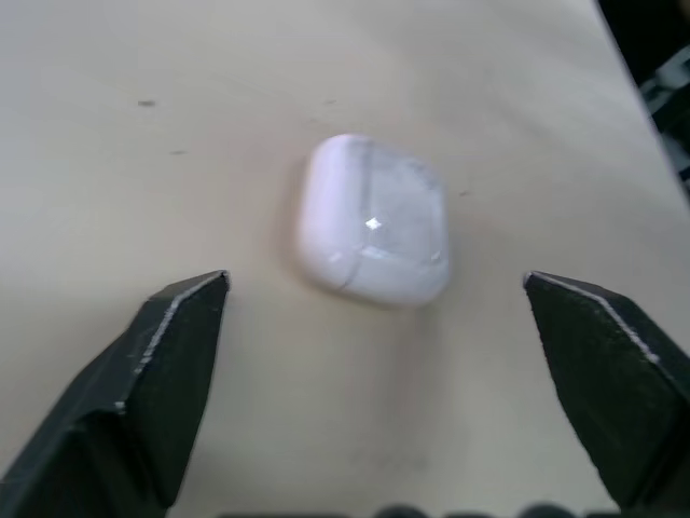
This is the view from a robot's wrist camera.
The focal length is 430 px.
Quick one: depth of the point at (201, 304)? 3.2 in
farther from camera: the point at (413, 307) than the point at (41, 321)? Write 1 for yes and 0 for no. 1
Estimate how far the point at (111, 301) lies from the point at (201, 304) in the physical scene. 0.9 in
Which one's nearer, the point at (111, 301) or the point at (399, 233)? the point at (111, 301)
Distance from camera: which is greater, the point at (631, 356) or the point at (543, 295)? the point at (543, 295)
